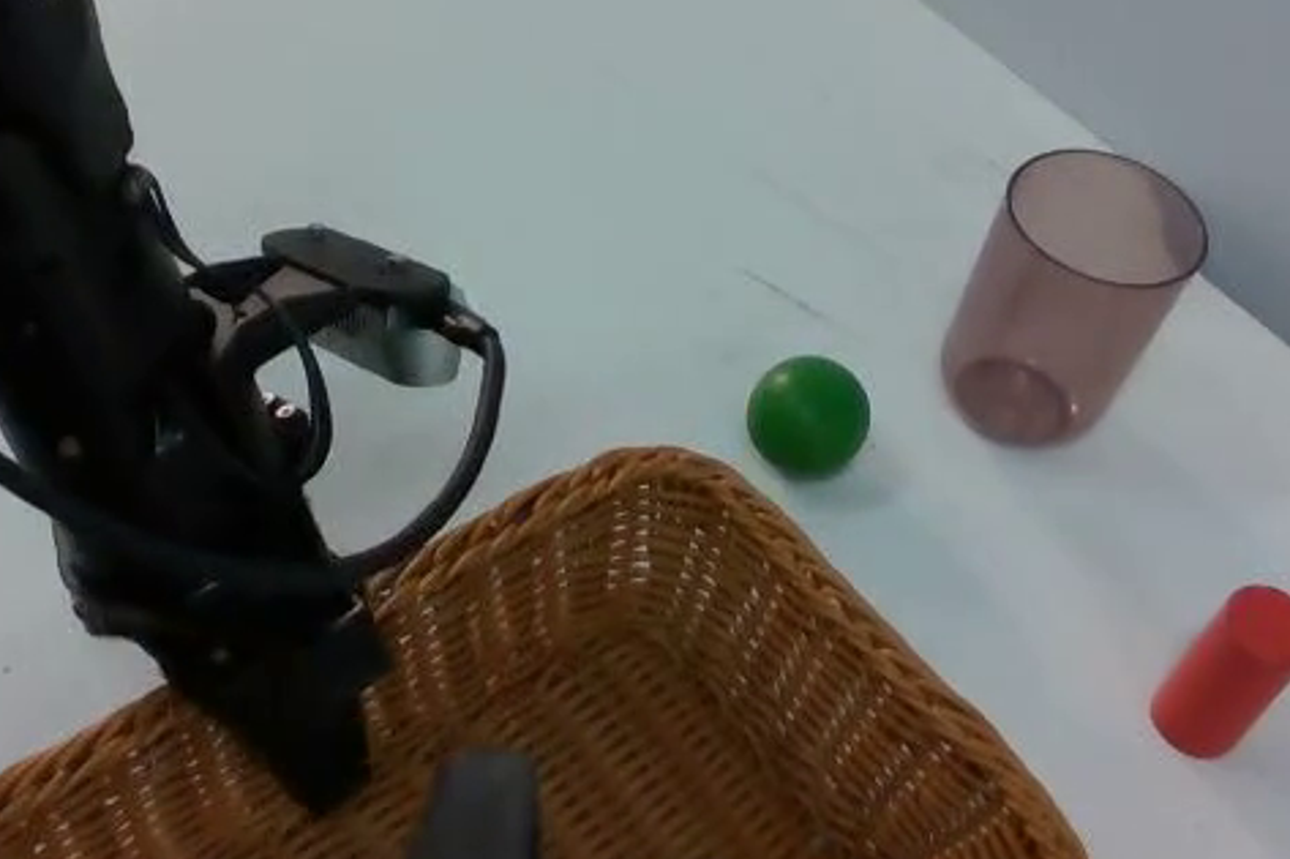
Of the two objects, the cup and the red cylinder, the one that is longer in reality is the cup.
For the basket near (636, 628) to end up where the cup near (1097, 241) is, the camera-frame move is 18 cm to the right, 14 cm up and 6 cm forward.
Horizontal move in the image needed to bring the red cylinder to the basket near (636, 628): left.
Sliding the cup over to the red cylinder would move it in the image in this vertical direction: down.
